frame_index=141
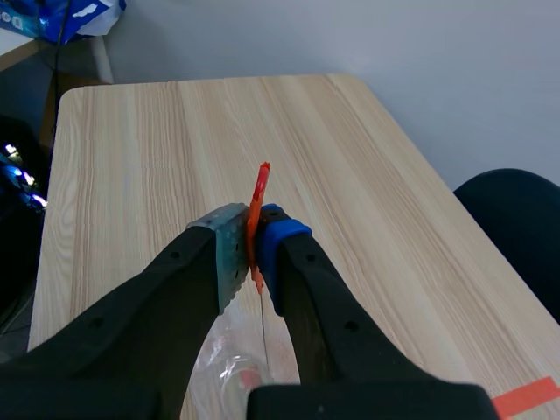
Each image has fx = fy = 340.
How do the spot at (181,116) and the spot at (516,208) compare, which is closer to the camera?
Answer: the spot at (516,208)
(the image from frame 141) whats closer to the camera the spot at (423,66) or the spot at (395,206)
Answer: the spot at (395,206)
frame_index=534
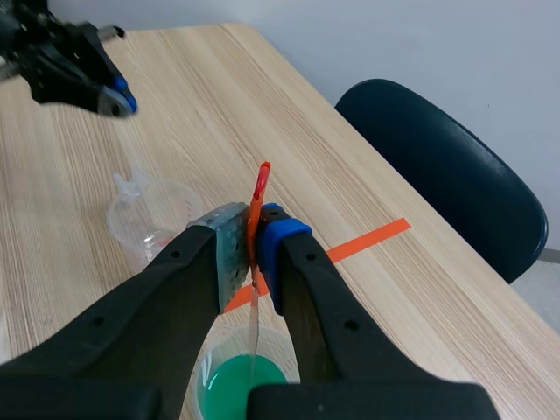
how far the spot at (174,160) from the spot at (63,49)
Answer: 0.220 m
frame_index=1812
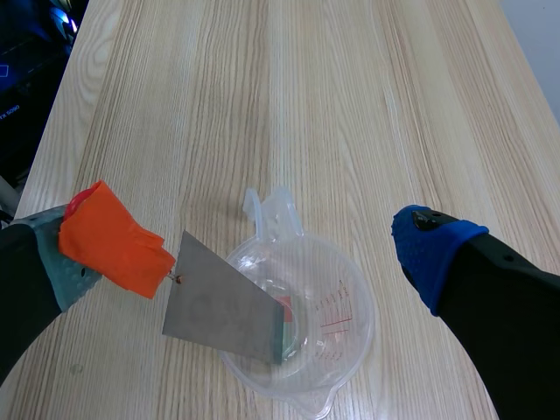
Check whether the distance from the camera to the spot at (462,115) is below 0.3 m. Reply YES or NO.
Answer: NO
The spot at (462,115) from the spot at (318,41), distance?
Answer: 0.202 m
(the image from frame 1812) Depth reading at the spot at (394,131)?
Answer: 0.384 m
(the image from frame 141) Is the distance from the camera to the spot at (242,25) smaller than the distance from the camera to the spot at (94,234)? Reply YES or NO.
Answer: NO
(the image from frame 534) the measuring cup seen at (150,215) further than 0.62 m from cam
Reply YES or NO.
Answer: NO
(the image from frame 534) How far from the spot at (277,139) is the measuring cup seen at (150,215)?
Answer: 0.254 m
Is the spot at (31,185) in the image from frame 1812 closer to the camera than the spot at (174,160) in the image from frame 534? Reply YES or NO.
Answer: YES
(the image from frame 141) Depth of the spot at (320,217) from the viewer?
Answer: 0.493 m
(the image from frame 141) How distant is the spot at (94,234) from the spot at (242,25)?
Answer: 0.571 m
